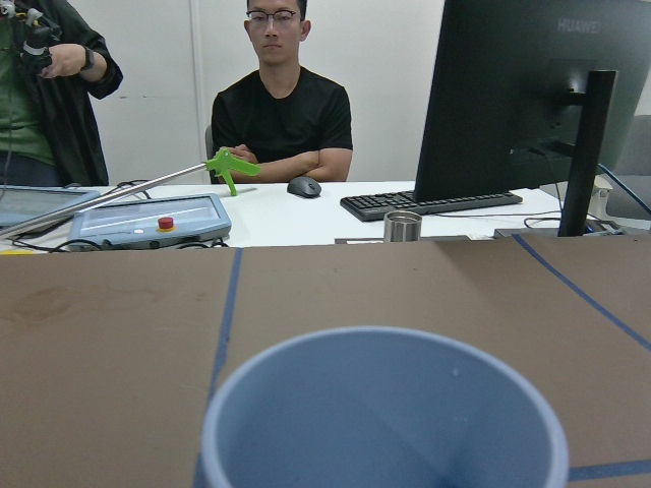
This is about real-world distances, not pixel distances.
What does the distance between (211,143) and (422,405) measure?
60.13 inches

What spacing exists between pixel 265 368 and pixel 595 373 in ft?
1.223

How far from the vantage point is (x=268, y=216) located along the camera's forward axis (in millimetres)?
1070

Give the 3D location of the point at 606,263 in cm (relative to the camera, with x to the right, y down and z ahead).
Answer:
(36.8, 2.8, 61.8)

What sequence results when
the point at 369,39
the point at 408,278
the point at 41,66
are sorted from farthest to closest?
the point at 369,39, the point at 41,66, the point at 408,278

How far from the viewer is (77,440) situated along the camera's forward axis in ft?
1.073

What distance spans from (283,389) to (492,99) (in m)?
0.687

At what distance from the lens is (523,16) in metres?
0.685

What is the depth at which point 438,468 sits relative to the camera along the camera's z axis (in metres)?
0.150

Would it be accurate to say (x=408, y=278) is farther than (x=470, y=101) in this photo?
No

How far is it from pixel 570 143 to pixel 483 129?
0.704 ft

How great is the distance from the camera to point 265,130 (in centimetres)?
147.6

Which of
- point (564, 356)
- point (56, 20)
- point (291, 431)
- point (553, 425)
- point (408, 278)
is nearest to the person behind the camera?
point (553, 425)

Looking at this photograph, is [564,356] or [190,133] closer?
[564,356]

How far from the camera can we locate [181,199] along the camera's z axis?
1.078 m

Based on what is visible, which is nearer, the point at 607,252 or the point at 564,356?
the point at 564,356

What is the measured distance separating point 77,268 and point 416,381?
54.9 cm

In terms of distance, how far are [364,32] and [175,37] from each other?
93.7cm

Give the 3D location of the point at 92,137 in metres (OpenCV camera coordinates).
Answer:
(-0.804, -0.359, 1.610)

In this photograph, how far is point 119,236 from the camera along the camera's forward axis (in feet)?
2.852

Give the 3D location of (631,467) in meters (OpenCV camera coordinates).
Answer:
(0.204, 0.151, 0.313)

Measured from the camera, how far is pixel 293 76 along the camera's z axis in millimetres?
1477

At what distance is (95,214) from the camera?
0.983m
